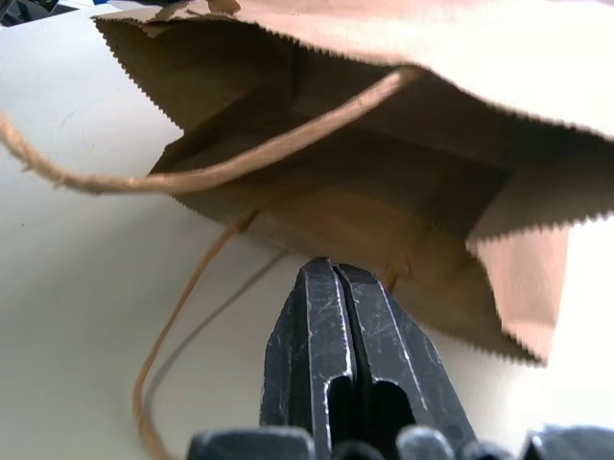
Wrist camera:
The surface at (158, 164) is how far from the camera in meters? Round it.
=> 0.18
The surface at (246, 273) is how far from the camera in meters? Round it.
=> 0.17
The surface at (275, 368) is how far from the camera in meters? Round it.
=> 0.06
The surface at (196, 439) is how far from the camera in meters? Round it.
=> 0.05
